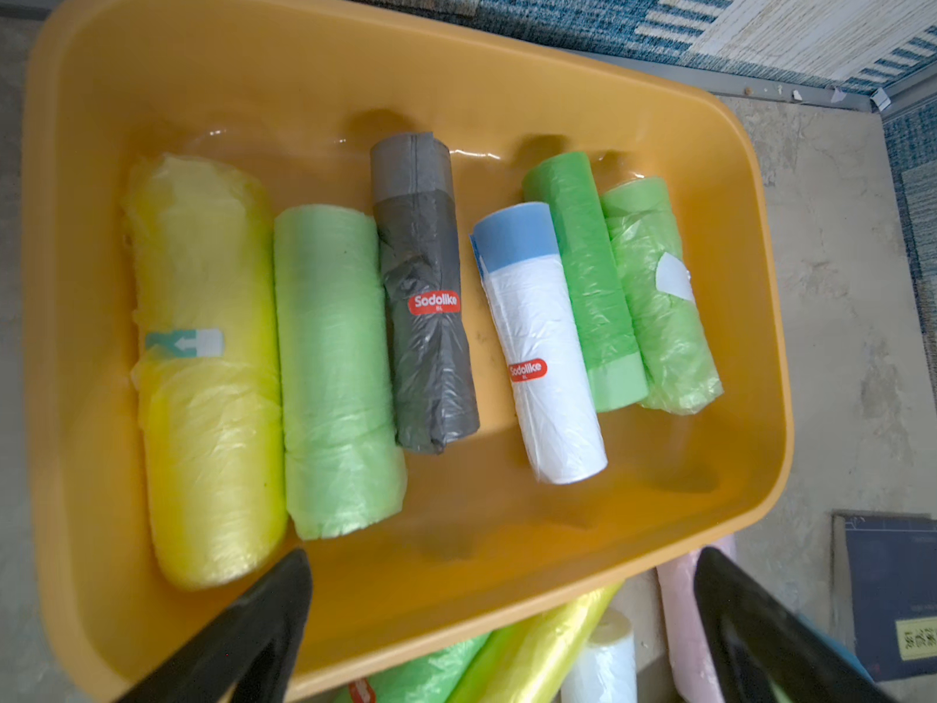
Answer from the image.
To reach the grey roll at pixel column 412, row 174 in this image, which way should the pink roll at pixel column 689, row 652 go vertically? Up.
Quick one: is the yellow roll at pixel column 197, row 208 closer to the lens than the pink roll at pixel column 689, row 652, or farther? Closer.
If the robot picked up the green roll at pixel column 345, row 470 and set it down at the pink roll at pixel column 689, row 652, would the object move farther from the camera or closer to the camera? Farther.
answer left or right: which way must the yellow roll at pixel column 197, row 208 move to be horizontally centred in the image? Right.
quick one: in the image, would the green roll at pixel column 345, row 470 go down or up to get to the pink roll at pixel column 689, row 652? Down.
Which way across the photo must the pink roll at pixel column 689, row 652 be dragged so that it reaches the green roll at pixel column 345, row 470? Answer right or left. Left.
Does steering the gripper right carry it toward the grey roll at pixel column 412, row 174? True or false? False.
